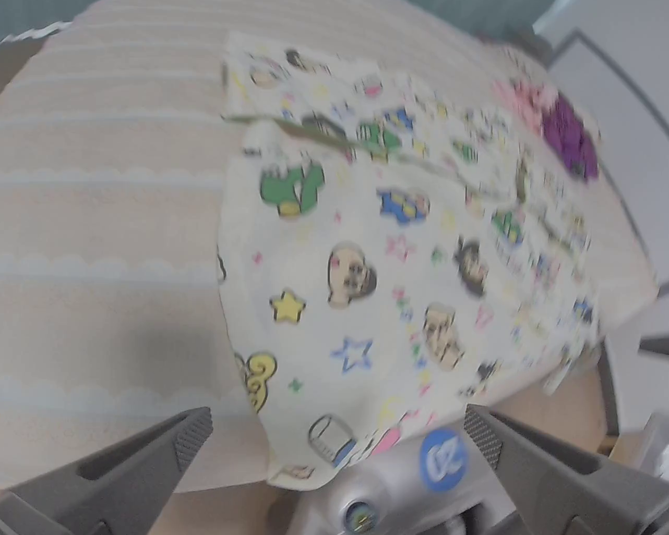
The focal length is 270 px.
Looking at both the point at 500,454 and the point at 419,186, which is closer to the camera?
the point at 500,454

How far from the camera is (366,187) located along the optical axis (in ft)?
0.769

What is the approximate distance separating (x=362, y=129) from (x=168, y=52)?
0.835 ft

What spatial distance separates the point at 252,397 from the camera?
14.0cm

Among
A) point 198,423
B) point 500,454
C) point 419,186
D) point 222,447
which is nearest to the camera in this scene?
point 500,454

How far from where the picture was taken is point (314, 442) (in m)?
0.143

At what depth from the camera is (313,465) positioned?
138mm

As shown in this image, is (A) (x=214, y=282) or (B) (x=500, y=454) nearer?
(B) (x=500, y=454)

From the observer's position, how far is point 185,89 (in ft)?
0.731

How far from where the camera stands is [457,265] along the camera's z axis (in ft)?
0.769

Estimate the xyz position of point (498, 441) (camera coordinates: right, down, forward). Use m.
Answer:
(0.050, 0.053, 0.065)

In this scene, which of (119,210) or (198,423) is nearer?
(198,423)

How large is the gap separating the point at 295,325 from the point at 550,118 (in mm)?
961

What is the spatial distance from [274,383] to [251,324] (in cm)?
3.7

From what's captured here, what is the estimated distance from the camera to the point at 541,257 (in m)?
0.311

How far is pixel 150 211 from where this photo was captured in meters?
0.164

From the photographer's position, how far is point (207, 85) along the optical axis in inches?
9.24

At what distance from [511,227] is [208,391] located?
1.190ft

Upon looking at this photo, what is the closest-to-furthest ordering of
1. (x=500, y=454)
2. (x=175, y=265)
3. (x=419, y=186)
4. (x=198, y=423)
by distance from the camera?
1. (x=500, y=454)
2. (x=198, y=423)
3. (x=175, y=265)
4. (x=419, y=186)

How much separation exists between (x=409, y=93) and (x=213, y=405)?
0.425m

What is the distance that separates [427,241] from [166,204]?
210 mm

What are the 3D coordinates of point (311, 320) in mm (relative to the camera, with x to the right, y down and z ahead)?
(-15, 34, 169)

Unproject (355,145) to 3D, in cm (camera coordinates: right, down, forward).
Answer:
(1.9, -11.7, 24.8)
